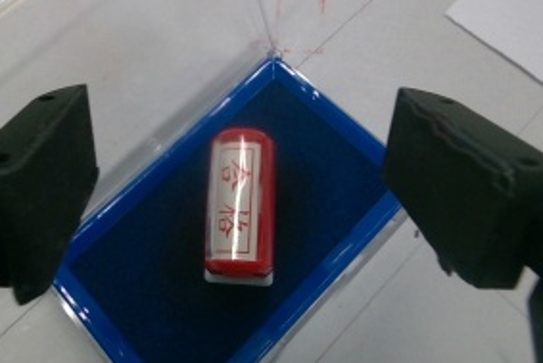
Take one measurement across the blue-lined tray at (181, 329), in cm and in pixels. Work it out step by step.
True span: about 13.0 cm
Edge pixels: (108, 355), (346, 117)
Span in the image = sqrt((346 - 108)^2 + (355 - 117)^2) = 337 px
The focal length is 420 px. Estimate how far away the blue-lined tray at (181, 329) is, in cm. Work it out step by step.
Depth = focal length * true span / span in the image = 420 * 13.0 / 337 = 16.2 cm
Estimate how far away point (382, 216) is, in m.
0.16
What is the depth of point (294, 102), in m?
0.18
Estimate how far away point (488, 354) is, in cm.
15.6
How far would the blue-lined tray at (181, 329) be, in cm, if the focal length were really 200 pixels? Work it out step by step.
Depth = focal length * true span / span in the image = 200 * 13.0 / 337 = 7.7 cm
